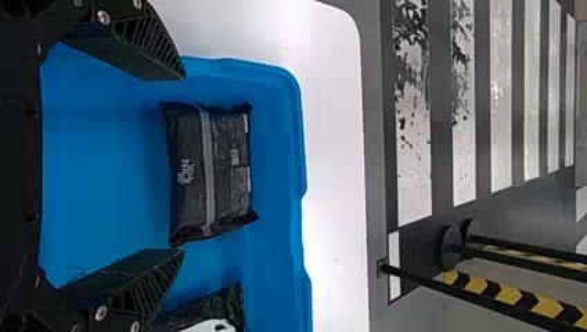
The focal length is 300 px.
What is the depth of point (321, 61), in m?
0.403
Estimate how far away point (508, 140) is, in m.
2.968
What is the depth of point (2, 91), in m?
0.083
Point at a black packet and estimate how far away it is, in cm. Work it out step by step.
Position in the image: (208, 133)
Edge pixels: (206, 107), (214, 235)
Span in pixels = sqrt((214 - 206)^2 + (235 - 107)^2) = 128 px
True span ≈ 12.2 cm
Distance = focal length * true span / span in pixels = 300 * 12.2 / 128 = 28.6 cm
